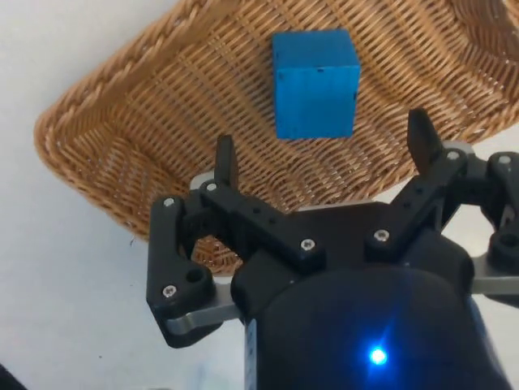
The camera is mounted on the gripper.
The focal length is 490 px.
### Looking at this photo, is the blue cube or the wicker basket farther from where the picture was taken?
wicker basket

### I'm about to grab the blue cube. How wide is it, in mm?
51

